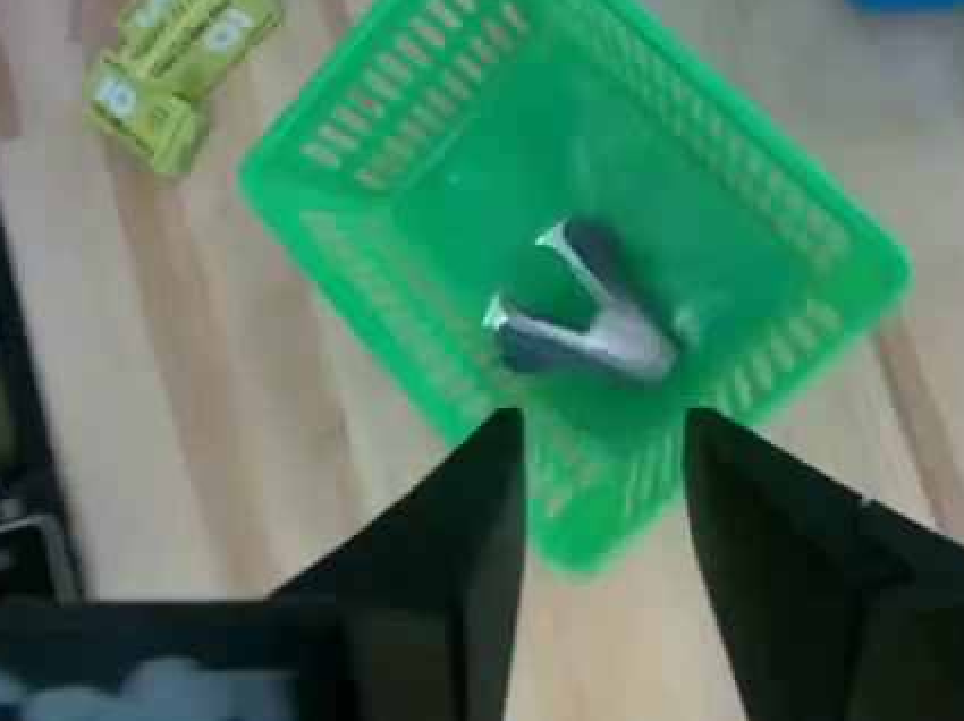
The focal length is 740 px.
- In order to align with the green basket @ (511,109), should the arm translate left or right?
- Left
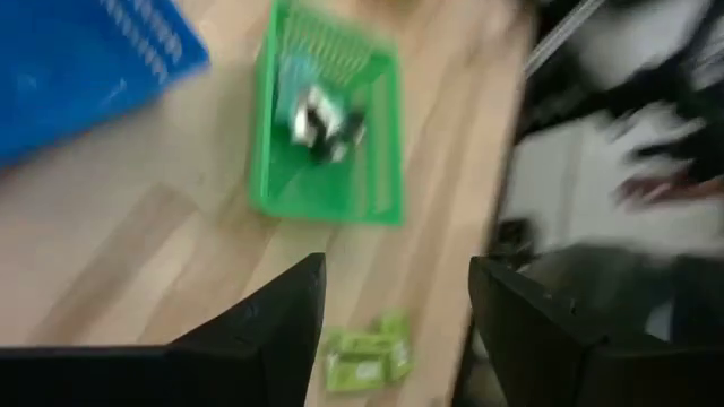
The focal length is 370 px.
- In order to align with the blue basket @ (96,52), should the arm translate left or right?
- Left
